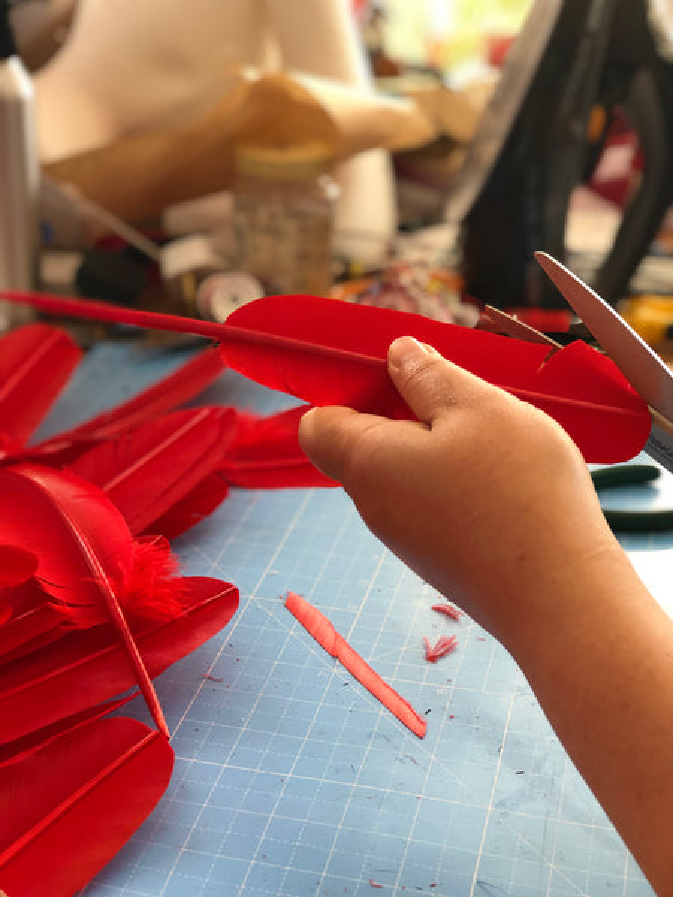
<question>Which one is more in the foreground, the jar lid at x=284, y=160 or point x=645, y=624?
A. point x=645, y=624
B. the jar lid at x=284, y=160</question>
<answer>A</answer>
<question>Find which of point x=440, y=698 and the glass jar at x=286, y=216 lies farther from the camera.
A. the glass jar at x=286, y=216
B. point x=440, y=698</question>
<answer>A</answer>
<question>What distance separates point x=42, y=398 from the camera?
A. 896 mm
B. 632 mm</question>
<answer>A</answer>
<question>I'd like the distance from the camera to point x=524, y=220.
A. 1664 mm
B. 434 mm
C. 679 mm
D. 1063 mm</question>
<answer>D</answer>
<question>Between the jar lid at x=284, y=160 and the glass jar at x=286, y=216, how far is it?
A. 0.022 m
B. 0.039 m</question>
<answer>B</answer>
